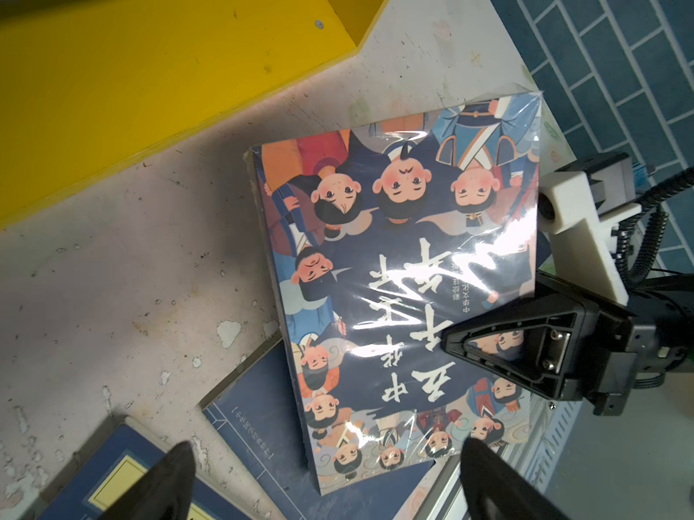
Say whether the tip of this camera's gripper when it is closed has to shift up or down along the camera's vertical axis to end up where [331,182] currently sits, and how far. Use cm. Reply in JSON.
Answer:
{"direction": "up", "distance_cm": 10.1}

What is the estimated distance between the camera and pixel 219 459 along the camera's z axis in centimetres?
21.0

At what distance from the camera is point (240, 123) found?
0.277 metres

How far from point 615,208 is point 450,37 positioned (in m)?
0.371

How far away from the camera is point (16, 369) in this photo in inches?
6.65

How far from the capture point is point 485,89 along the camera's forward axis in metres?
0.473

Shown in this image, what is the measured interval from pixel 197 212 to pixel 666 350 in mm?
351

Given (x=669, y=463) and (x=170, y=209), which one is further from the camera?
(x=669, y=463)

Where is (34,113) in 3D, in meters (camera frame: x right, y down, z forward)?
(-0.217, -0.096, 0.196)

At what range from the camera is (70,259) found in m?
0.195

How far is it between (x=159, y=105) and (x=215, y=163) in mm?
55

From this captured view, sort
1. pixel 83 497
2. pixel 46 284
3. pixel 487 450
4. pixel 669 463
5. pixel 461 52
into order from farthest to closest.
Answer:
pixel 669 463, pixel 461 52, pixel 46 284, pixel 83 497, pixel 487 450

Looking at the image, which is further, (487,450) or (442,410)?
(442,410)

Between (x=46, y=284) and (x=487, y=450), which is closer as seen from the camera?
(x=487, y=450)

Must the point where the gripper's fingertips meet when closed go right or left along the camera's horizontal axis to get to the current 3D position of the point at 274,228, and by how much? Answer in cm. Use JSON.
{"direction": "left", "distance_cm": 3.8}

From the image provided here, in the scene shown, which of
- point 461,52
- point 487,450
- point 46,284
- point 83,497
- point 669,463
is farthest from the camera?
point 669,463

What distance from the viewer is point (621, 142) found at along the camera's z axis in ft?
1.870

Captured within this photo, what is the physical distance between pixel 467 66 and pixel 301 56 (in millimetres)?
275

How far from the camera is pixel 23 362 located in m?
0.171

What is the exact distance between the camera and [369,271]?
19.3 cm

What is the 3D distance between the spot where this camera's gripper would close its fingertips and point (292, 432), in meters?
0.162

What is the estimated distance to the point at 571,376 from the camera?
0.652 feet

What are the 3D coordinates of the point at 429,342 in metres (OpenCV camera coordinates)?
(0.058, 0.056, 0.208)

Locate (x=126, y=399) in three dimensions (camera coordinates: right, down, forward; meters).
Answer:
(-0.159, 0.093, 0.192)

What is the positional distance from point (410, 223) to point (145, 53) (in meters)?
0.249

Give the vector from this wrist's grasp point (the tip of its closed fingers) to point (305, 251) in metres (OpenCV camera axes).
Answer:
(-0.020, -0.062, 0.095)

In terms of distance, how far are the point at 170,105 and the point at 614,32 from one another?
0.650m
